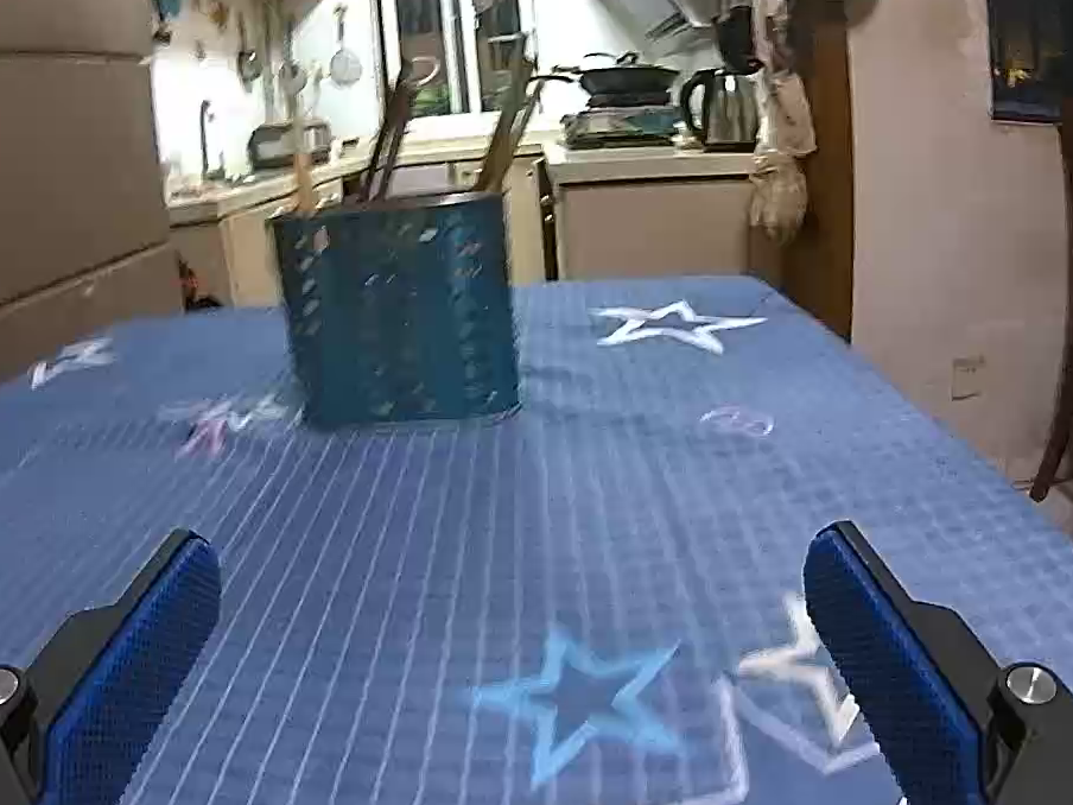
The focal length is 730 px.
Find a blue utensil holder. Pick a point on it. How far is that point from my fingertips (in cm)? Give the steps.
Where the fingertips would meet: pixel (514, 519), depth ≈ 12.9 cm
Blue utensil holder: pixel (395, 293), depth ≈ 43.6 cm
Ahead = object depth - fingertip depth = 43.6 - 12.9 = 30.7 cm
Right of the fingertips ≈ -6.9 cm
Down from the fingertips ≈ -5.1 cm
Total distance = √(ahead² + right² + down²) = √(30.7² + (-6.9)² + (-5.1)²) = 31.9 cm
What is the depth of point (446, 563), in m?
0.304
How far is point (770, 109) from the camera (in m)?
1.400
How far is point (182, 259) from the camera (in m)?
1.695
